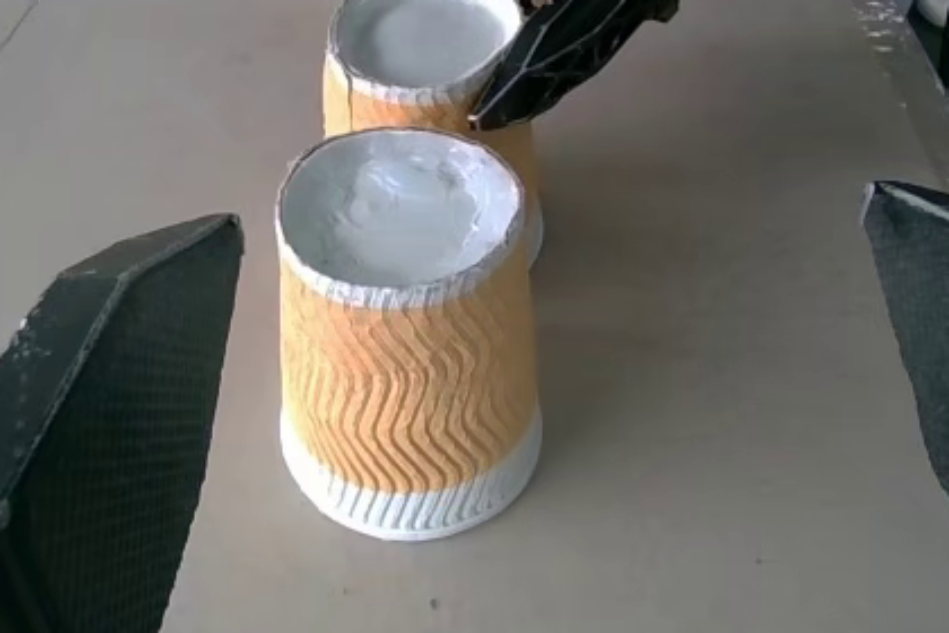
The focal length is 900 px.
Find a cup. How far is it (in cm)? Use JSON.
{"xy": [410, 356], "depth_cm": 18.7}
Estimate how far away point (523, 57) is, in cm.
23.0
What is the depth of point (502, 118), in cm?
23.2
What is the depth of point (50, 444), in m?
0.06
